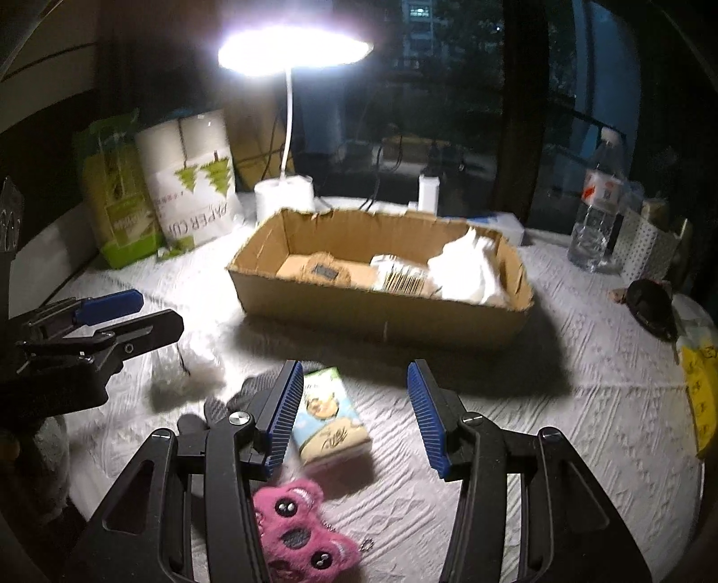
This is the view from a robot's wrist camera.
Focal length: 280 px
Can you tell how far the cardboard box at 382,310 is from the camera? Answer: 210 millimetres.
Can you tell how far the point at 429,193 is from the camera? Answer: 363 millimetres.
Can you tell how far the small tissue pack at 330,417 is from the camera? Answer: 162 millimetres.
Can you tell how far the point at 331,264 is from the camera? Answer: 287 millimetres.
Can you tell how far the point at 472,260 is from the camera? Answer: 223 millimetres.
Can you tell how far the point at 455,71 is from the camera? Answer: 365 millimetres.
